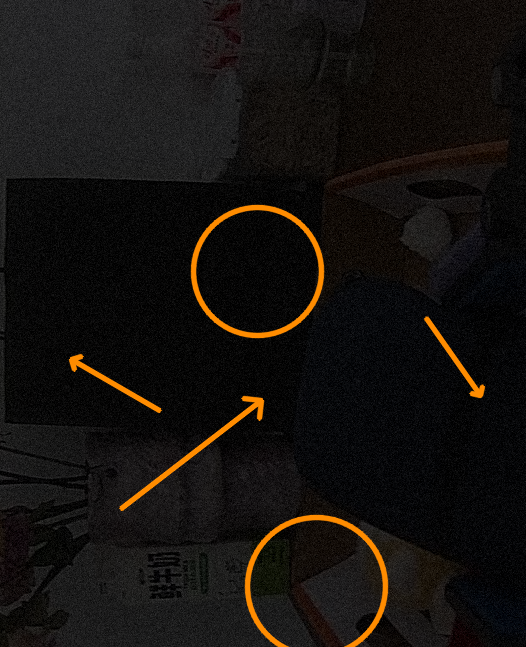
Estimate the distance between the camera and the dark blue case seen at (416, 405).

Roughly 12.1 centimetres.

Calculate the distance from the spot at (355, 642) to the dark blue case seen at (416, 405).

Roughly 35.1 centimetres.

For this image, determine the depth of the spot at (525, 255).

Roughly 9.0 centimetres.

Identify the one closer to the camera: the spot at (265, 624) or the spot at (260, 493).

The spot at (260, 493).

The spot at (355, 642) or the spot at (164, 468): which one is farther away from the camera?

The spot at (164, 468).

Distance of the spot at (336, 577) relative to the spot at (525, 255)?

Roughly 45.2 centimetres.

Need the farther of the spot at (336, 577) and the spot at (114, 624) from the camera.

The spot at (114, 624).

